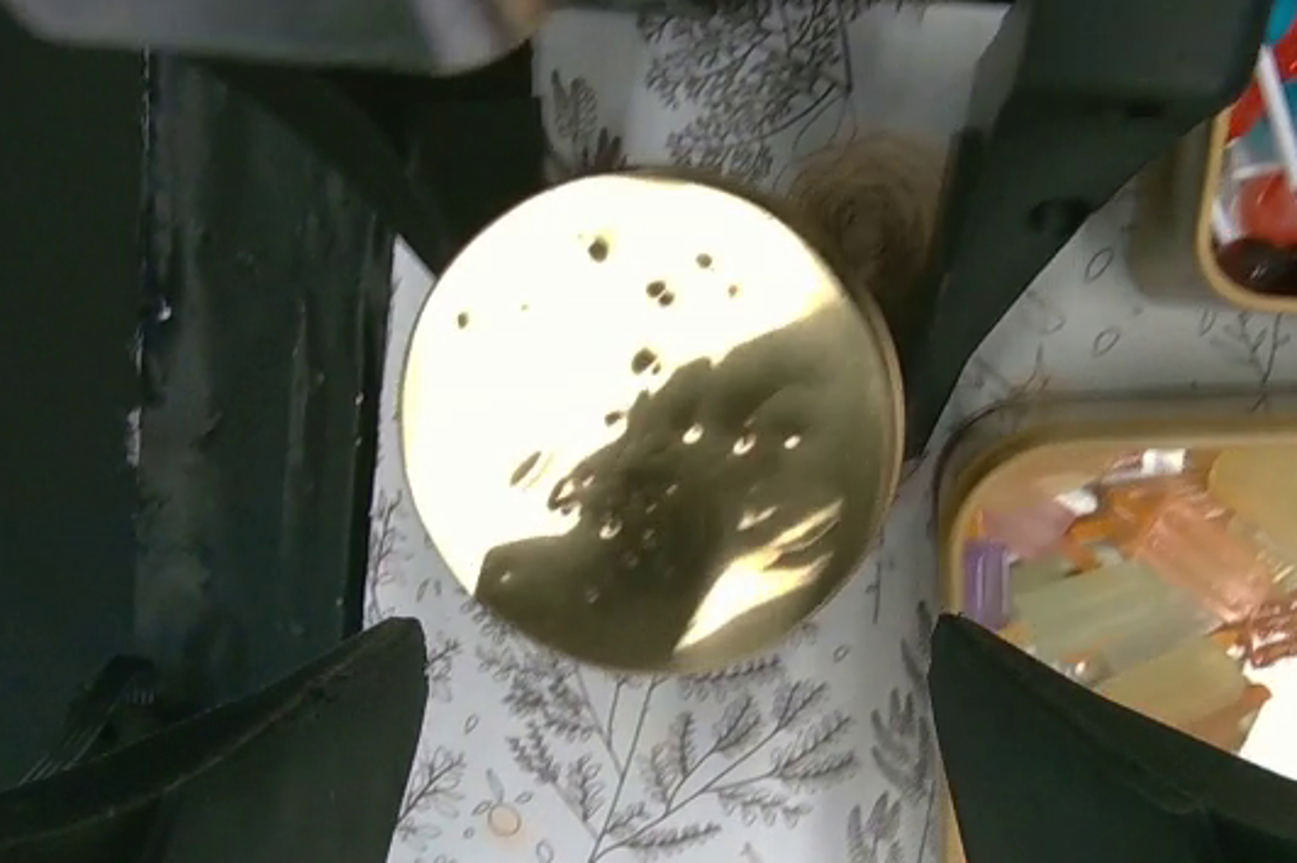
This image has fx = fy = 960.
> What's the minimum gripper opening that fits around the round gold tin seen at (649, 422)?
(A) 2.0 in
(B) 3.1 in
B
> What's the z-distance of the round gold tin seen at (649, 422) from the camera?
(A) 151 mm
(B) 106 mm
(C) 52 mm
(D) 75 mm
A
